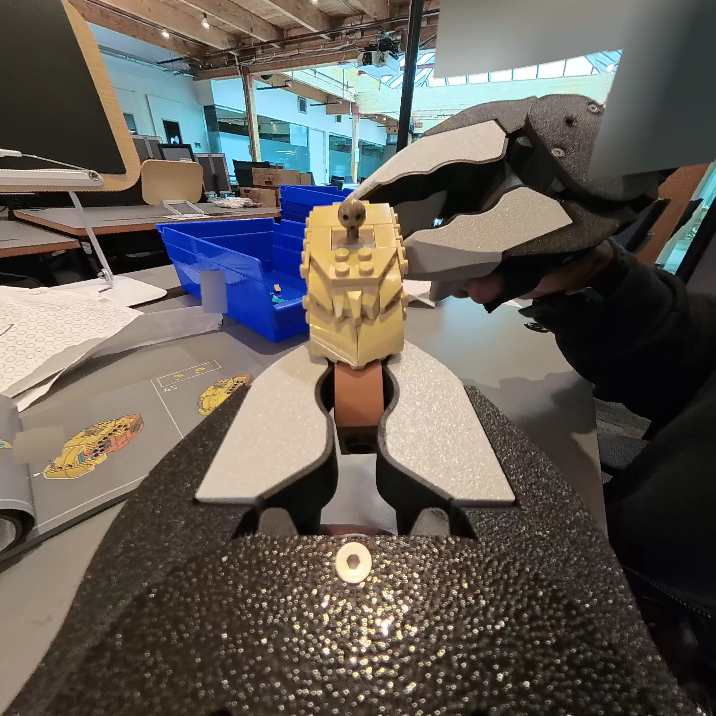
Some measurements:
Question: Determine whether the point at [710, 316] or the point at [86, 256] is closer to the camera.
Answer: the point at [710, 316]

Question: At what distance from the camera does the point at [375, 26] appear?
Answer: 463 centimeters

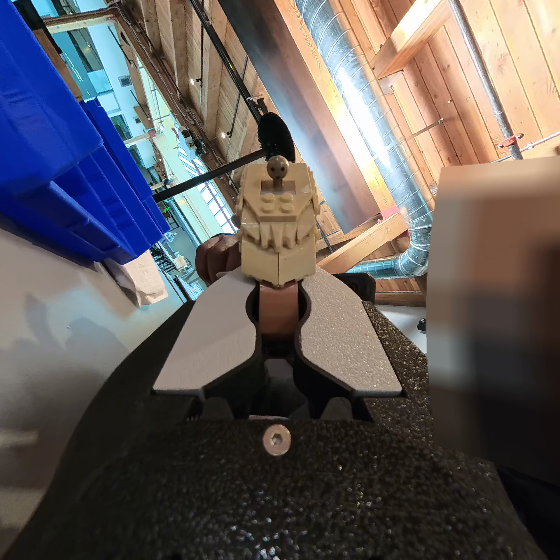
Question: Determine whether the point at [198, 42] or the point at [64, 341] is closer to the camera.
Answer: the point at [64, 341]

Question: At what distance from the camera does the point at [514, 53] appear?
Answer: 158 centimeters

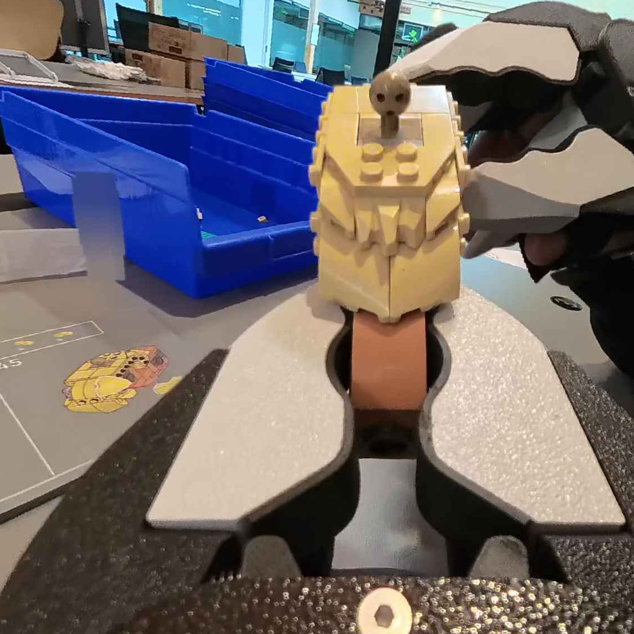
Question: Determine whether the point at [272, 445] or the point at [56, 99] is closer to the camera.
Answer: the point at [272, 445]

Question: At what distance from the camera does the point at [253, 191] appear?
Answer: 56 centimeters

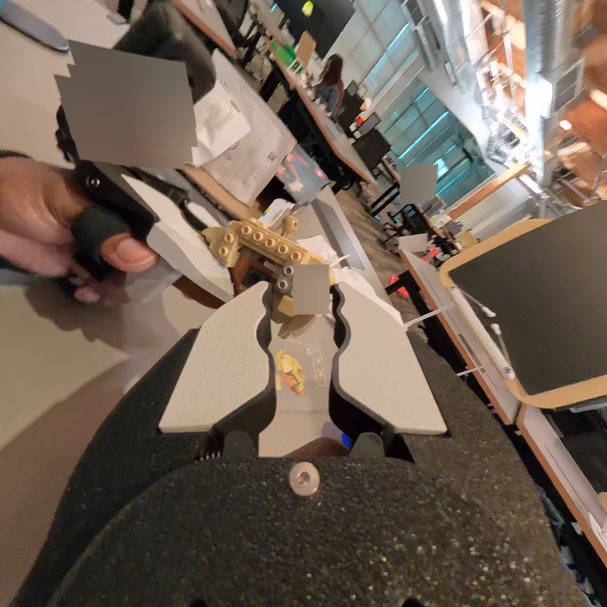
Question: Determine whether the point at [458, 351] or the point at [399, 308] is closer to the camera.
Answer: the point at [458, 351]

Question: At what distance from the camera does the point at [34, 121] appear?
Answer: 28 centimeters

